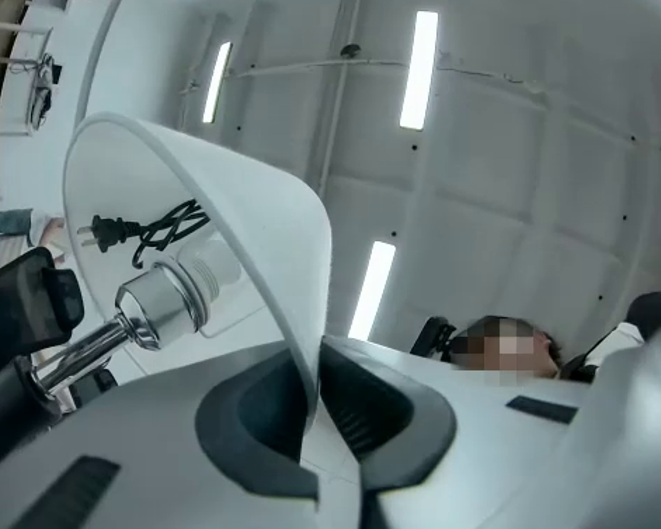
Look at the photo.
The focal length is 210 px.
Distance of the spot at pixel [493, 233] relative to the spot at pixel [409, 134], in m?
1.528 meters
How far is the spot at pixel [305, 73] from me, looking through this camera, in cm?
216.3 centimeters
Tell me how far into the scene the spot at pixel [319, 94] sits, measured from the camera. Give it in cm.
218.8 centimeters
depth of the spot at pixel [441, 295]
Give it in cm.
254.0 centimeters
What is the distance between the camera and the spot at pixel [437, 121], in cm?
198.7 centimeters
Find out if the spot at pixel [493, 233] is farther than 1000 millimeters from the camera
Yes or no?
yes
